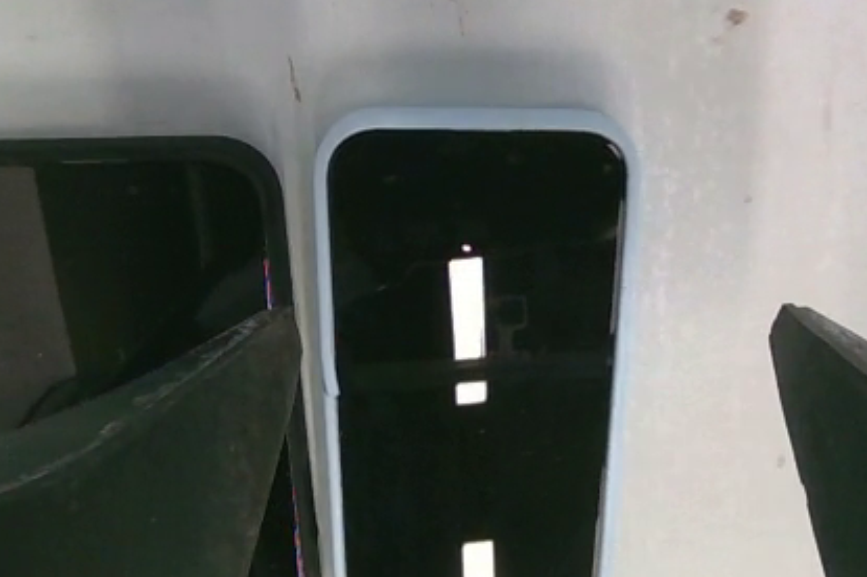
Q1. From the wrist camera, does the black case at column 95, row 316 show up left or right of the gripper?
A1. left

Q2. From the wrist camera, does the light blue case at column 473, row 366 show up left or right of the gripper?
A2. left

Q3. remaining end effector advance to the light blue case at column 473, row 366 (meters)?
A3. about 0.020 m

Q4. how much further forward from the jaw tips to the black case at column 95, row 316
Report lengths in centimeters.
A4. about 2.0 cm

